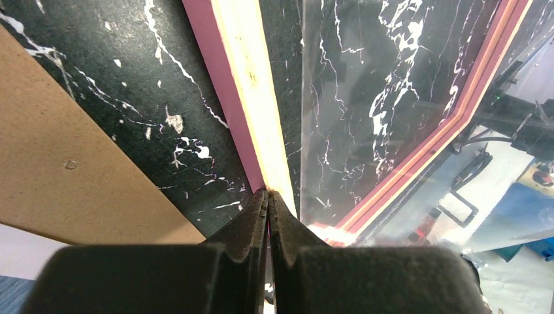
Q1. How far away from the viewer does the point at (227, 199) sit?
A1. approximately 158 millimetres

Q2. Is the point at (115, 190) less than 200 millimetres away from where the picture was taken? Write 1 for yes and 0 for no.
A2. 1

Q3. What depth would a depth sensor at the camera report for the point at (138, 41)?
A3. approximately 86 millimetres

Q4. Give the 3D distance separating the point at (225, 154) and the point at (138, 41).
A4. approximately 65 millimetres

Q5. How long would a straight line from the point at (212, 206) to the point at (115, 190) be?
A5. approximately 58 millimetres

